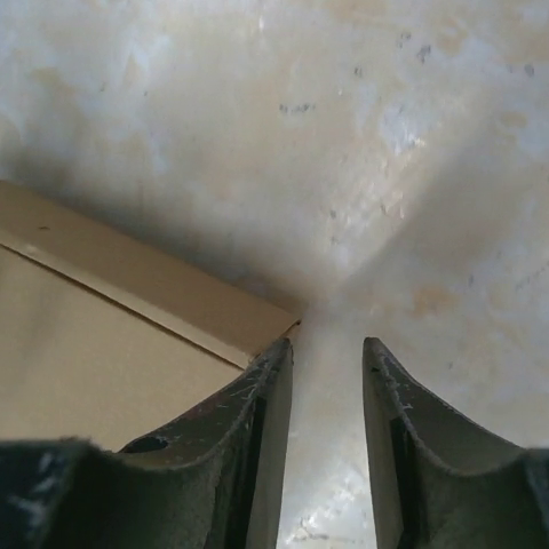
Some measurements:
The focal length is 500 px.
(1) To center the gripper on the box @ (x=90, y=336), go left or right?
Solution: Left
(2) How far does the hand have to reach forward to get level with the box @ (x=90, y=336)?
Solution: 0.7 centimeters
